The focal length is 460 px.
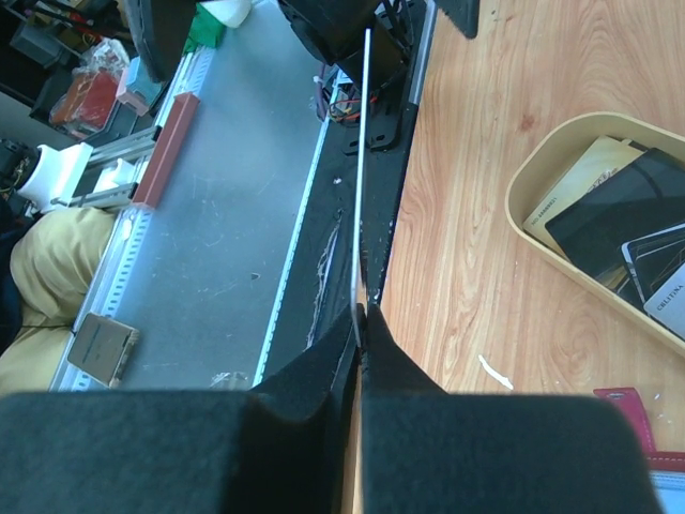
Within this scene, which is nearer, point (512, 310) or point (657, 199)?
point (657, 199)

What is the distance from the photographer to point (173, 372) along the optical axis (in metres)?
0.551

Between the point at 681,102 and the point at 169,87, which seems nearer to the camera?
the point at 681,102

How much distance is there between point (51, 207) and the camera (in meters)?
0.937

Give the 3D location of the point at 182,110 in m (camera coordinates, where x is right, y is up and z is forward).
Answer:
(-0.259, 0.239, 0.772)

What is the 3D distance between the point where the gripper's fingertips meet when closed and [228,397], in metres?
0.115

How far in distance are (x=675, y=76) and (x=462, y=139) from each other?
6.61 inches

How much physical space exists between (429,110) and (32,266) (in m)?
0.804

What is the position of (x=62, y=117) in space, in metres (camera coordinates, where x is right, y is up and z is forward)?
(-2.016, 1.012, 3.485)

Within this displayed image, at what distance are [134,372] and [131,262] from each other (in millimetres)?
191

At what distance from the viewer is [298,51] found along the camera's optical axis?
65.7 cm

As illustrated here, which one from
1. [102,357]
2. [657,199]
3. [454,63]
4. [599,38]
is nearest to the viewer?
[657,199]

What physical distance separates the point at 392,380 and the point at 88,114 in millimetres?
3755

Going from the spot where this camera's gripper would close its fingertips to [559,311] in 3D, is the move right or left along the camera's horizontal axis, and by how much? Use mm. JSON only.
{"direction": "right", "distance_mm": 142}

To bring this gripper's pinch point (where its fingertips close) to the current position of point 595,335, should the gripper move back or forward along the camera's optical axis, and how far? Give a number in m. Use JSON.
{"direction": "forward", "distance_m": 0.135}

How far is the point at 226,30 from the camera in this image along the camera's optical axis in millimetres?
848

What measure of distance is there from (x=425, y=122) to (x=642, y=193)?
228mm

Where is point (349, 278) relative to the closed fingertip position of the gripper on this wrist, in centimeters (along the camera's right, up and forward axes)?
(0.1, -0.2, 29.1)

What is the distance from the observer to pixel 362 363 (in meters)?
0.094

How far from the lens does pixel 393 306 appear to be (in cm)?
39.3

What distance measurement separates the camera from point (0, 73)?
11.513ft

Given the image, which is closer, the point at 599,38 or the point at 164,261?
the point at 599,38

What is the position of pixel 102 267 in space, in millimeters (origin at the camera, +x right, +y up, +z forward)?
(-391, -17, 786)

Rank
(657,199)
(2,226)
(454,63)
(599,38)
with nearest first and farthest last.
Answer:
(657,199)
(599,38)
(454,63)
(2,226)

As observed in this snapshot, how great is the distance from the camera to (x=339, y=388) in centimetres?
8.2

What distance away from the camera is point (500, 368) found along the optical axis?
1.035 ft

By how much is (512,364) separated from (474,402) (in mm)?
307
